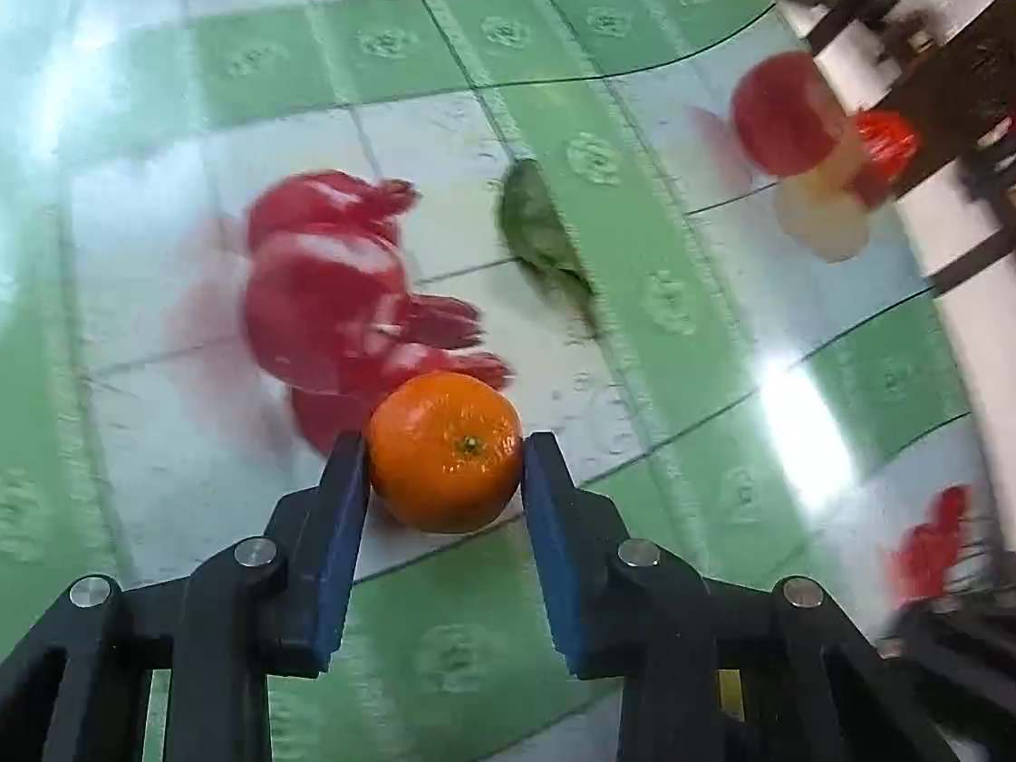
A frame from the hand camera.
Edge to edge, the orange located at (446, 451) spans 3.2 cm.
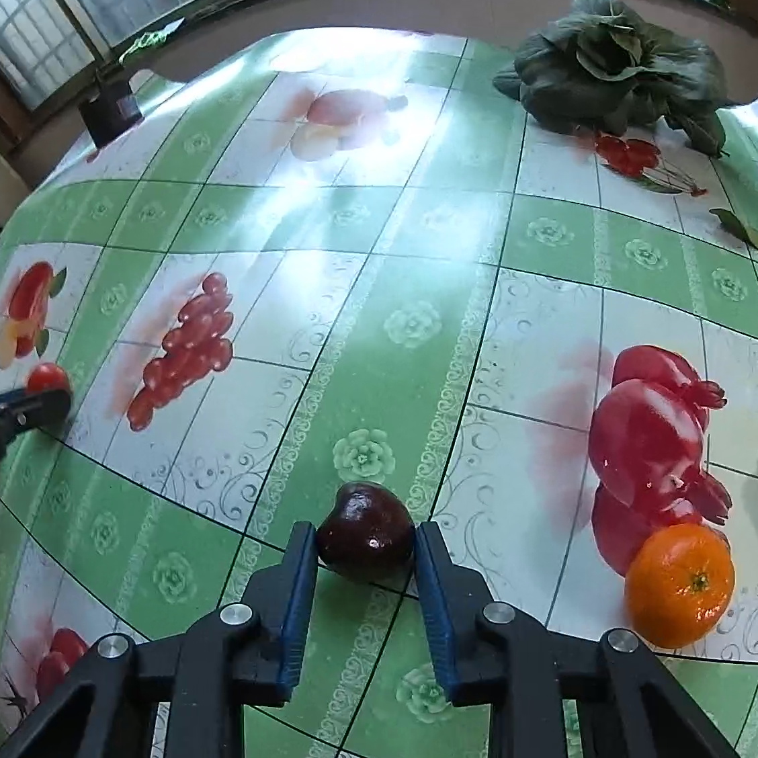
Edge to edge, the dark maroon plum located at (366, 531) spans 2.7 cm.
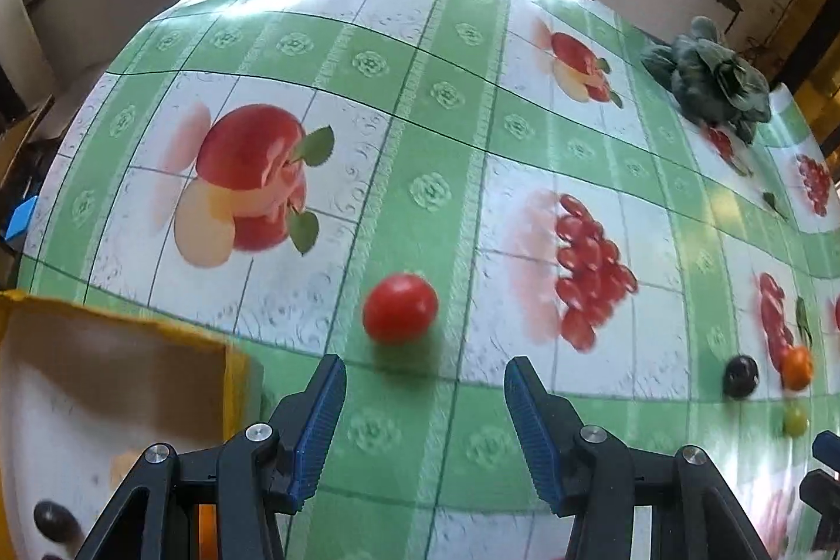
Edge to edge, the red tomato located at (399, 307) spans 3.1 cm.
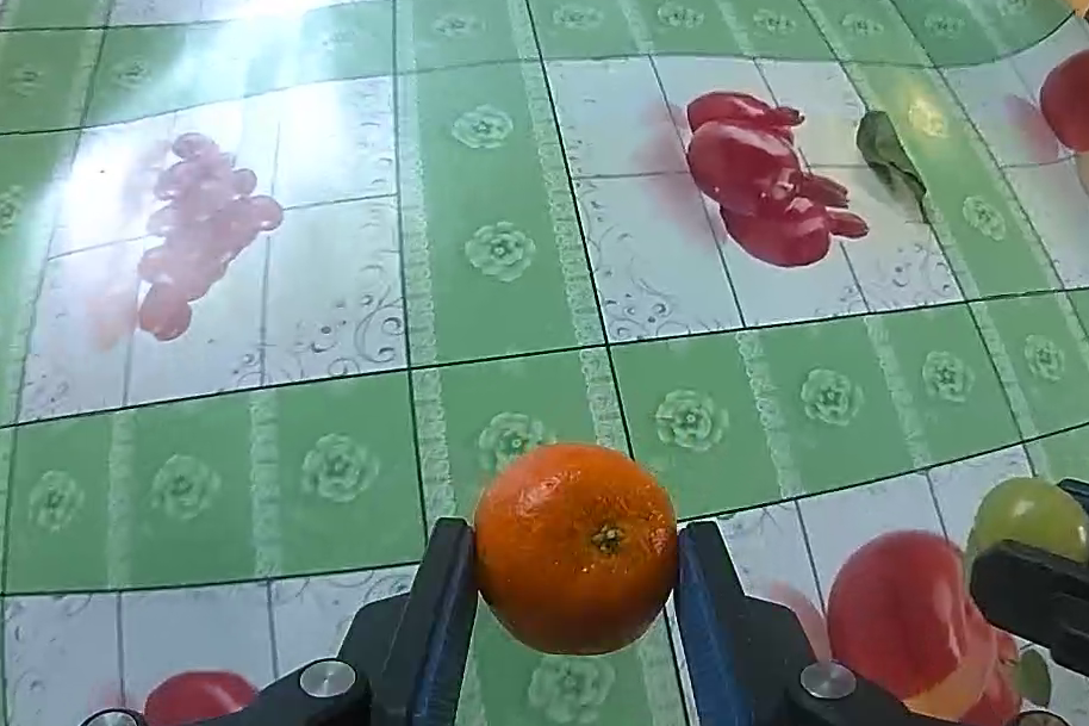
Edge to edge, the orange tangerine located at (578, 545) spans 3.2 cm.
